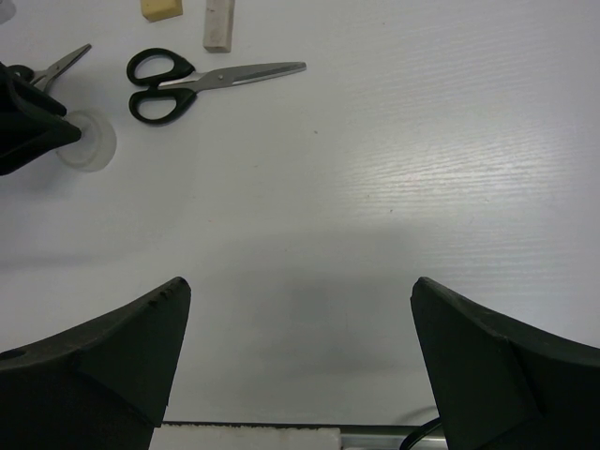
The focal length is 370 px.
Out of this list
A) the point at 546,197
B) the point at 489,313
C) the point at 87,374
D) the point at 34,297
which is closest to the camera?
the point at 87,374

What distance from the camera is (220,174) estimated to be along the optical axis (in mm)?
310

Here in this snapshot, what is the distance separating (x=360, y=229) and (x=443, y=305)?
17.4cm

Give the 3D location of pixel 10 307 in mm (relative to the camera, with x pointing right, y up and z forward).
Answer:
(-294, -80, 365)

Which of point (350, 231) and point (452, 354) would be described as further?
point (350, 231)

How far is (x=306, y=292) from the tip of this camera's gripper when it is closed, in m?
0.152

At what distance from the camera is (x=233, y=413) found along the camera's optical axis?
316 millimetres

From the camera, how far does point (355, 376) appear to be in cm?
29.2

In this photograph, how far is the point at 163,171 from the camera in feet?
1.055

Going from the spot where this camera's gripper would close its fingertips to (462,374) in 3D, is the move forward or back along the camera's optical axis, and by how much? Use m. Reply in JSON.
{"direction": "back", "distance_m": 0.047}

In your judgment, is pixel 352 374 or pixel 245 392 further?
pixel 245 392

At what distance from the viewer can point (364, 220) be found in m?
0.285

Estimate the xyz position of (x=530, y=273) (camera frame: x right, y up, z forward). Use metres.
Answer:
(0.161, -0.033, 0.261)

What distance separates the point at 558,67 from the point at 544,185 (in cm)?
8.1

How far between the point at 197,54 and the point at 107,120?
0.339ft

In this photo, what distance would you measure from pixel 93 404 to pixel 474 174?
0.264m

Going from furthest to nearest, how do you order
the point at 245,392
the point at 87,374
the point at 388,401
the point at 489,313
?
the point at 245,392 → the point at 388,401 → the point at 489,313 → the point at 87,374

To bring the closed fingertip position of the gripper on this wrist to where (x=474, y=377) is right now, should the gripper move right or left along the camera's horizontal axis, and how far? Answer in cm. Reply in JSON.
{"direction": "right", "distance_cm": 4.6}

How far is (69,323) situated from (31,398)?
0.345 m

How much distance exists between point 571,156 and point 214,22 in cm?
28.6

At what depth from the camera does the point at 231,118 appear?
0.306 meters

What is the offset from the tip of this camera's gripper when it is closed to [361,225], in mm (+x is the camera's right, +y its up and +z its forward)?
(46, 25, 137)

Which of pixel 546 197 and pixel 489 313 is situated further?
pixel 546 197

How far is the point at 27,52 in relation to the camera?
1.143 ft

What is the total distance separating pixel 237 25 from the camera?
0.991ft

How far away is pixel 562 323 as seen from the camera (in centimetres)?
25.7

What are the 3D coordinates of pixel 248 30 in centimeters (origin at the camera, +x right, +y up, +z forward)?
(-4.6, 16.2, 30.0)
